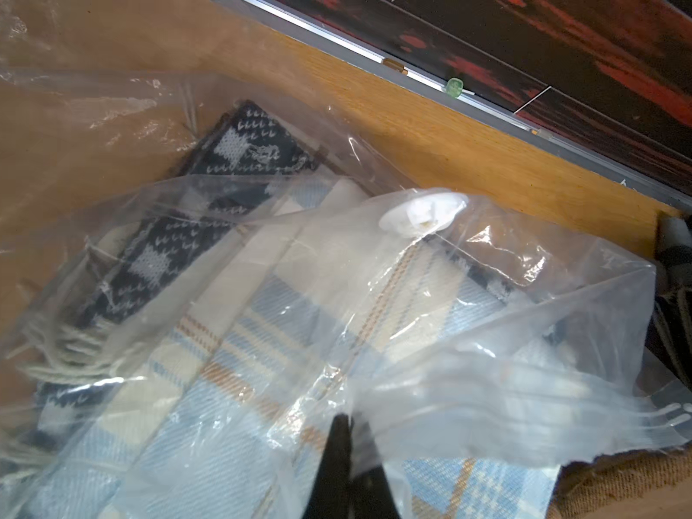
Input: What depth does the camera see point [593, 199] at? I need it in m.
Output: I'd say 0.427 m.
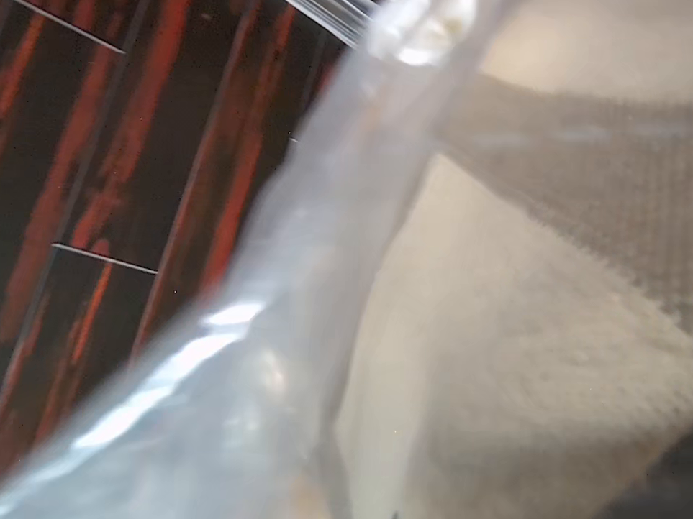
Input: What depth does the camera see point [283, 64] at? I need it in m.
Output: I'd say 0.731 m.
